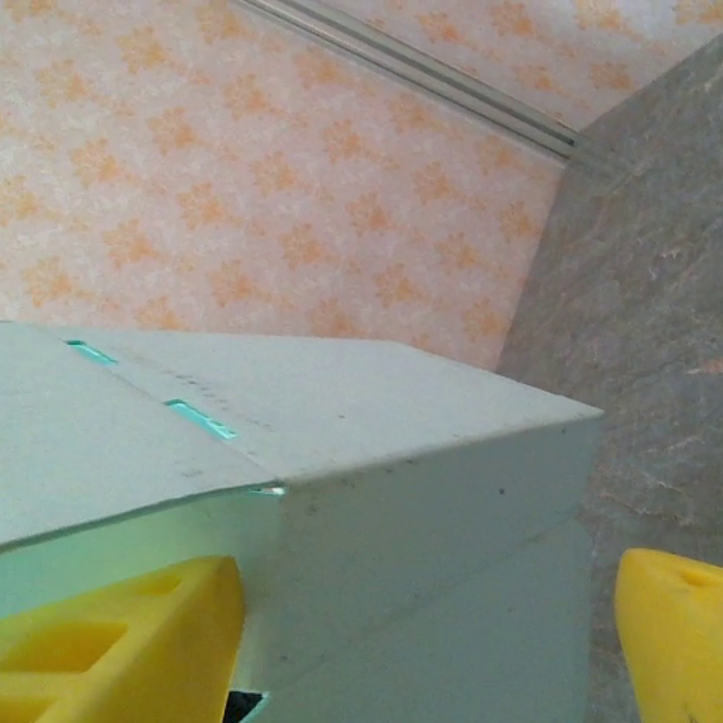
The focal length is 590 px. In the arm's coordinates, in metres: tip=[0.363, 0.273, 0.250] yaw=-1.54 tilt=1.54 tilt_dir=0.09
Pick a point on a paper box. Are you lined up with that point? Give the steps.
Paper box: pixel (389, 488)
Where the gripper would land if it went straight down: (425, 578)
Offset right in the picture ≈ -0.003 m
Offset up in the picture ≈ 0.021 m
Picture right, in the arm's axes = (cos(yaw), sin(yaw)) = (cos(-1.54), sin(-1.54)) = (0.031, -1.000)
Picture up, in the arm's axes = (-sin(yaw), cos(yaw)) = (1.000, 0.031)
Move = offset right * picture right + offset up * picture up = -0.003 * (0.031, -1.000) + 0.021 * (1.000, 0.031) = (0.021, 0.004) m
Target = tip + move = (0.363, 0.273) + (0.021, 0.004) = (0.384, 0.277) m
Distance to move = sqrt(0.021^2 + 0.004^2) = 0.021 m
Lined up (within 0.02 m)? 0.021 >= 0.02, so no
